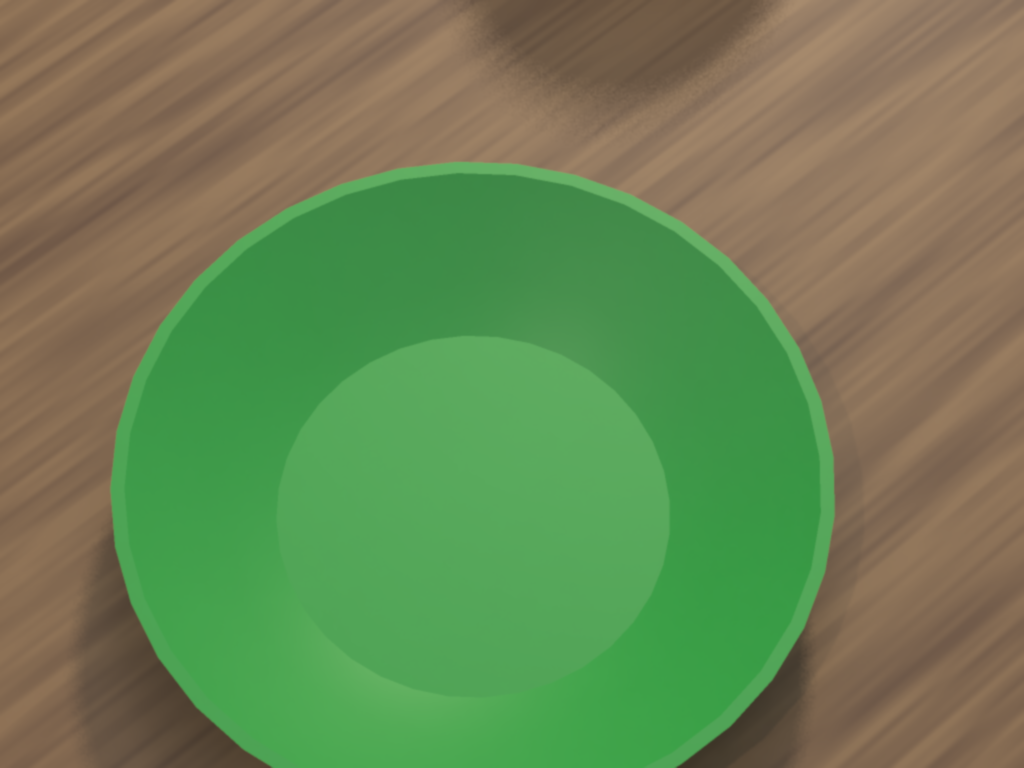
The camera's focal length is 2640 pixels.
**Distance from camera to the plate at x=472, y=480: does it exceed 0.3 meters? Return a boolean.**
True

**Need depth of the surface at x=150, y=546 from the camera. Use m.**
0.567

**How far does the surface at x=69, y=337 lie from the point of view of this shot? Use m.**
0.613

